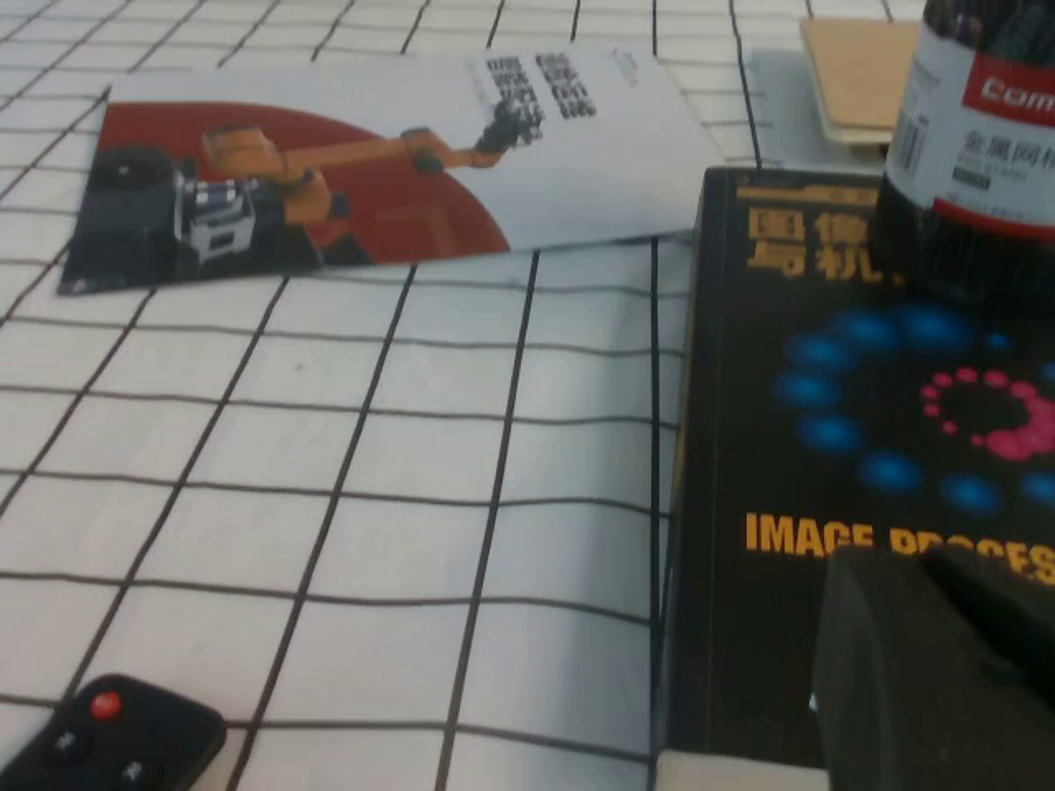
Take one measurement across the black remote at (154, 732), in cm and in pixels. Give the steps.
True size ~ 4.1 cm
Endpoints: (38, 732), (226, 732)
Size in pixels = 226 - 38 = 188 px
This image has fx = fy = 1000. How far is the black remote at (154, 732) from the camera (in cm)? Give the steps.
Depth = focal length * true size / size in pixels = 1000 * 4.1 / 188 = 21.8 cm
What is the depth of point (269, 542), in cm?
27.9
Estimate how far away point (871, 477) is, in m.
0.254
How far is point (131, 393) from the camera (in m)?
0.330
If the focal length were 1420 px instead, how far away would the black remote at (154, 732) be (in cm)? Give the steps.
Depth = focal length * true size / size in pixels = 1420 * 4.1 / 188 = 31.0 cm
